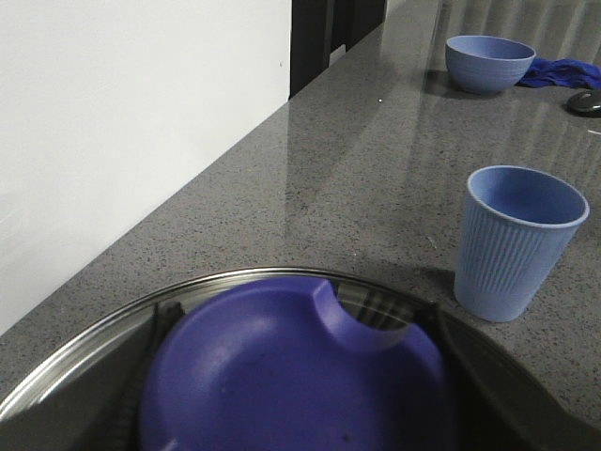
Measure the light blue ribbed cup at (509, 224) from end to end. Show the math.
Physical size ≈ 12.3 cm
Endpoints: (458, 300), (544, 173)
Apparent size = √((544 − 458)² + (300 − 173)²) = 153 px
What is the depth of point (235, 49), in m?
0.556
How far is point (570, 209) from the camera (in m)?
0.344
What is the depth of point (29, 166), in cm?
32.5
